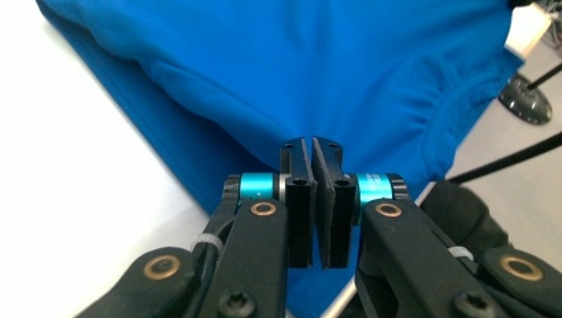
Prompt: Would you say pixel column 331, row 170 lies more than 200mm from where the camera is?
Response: Nope

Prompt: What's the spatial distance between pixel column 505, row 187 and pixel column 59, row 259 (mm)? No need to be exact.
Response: 1493mm

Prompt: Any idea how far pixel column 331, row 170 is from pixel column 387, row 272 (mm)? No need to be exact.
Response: 33mm

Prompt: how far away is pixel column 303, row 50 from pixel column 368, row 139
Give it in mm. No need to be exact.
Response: 73mm

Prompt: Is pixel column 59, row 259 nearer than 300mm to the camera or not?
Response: Yep

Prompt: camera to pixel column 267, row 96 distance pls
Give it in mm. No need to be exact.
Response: 174mm

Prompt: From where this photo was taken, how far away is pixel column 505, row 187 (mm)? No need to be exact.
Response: 1212mm

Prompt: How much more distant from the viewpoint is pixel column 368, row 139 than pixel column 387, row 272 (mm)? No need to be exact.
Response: 119mm

